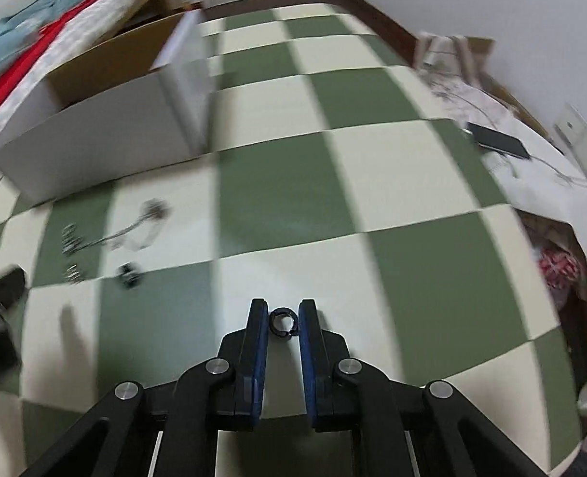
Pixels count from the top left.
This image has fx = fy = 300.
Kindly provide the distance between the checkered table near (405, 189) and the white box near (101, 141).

0.186 meters

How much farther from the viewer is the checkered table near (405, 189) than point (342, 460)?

0.060 meters

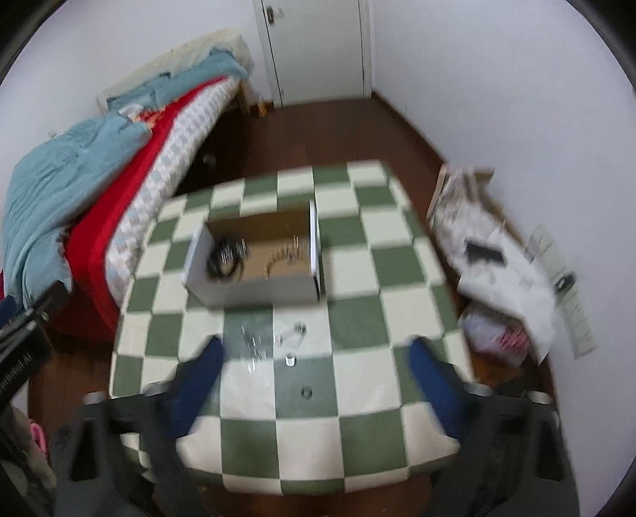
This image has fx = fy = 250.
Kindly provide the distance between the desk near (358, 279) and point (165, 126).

1.017 meters

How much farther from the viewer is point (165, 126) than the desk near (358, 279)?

0.413 meters

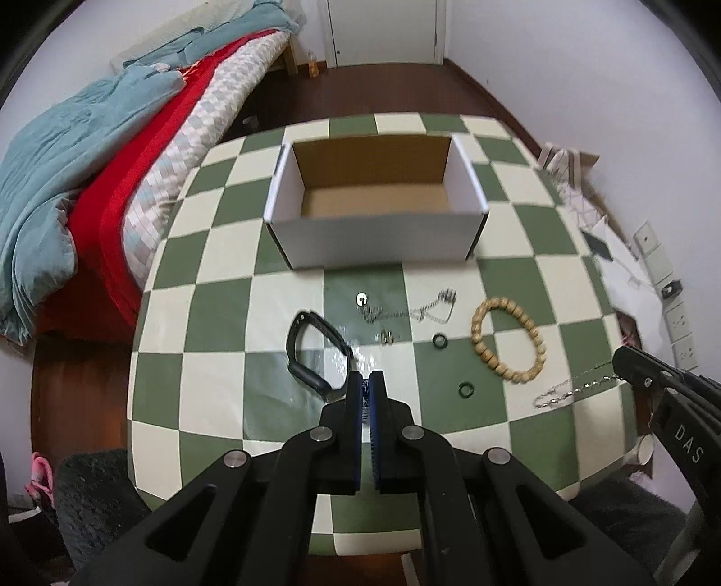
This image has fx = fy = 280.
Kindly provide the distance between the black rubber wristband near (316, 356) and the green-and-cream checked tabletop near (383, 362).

0.055 meters

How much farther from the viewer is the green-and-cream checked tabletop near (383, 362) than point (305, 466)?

0.157 meters

